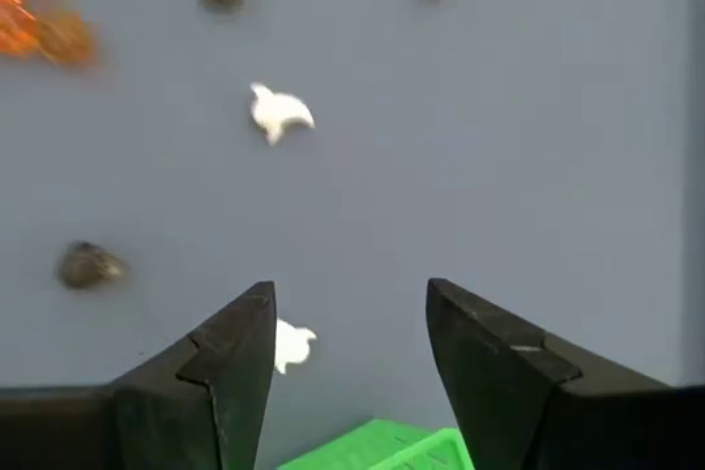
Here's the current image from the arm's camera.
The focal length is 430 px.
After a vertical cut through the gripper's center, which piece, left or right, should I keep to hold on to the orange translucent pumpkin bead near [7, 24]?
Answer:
left
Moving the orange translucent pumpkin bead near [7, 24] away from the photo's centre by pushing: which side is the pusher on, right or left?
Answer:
right
